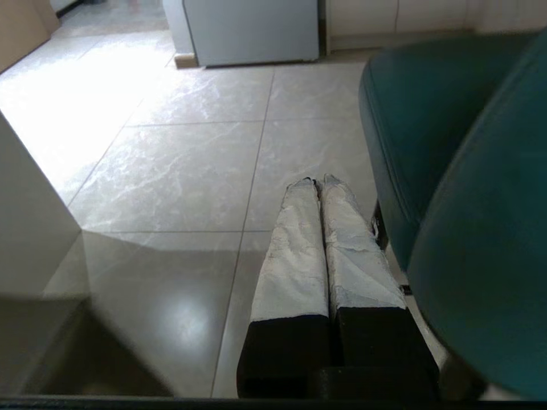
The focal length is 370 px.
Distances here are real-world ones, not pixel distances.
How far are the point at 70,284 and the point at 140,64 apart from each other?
1.50 meters

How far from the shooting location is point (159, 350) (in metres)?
0.84

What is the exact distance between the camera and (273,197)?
118.9 cm

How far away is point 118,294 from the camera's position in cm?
95.9

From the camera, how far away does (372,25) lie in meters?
1.87

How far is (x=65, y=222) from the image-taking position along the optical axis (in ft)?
3.62

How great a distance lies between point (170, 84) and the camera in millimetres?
1858

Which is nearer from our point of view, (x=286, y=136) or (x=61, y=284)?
(x=61, y=284)

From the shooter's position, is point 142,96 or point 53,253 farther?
point 142,96

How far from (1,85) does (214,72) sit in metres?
1.21

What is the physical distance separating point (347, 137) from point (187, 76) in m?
0.98

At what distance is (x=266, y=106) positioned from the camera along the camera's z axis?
1624 mm

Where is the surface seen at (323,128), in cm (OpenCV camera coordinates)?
(20.1, -30.4, 146.1)

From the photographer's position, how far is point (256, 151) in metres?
1.37

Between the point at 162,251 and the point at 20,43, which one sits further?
the point at 20,43

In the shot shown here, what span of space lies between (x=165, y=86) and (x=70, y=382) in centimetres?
177.8

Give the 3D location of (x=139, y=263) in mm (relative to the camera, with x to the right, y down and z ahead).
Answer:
(-370, 162, 1030)
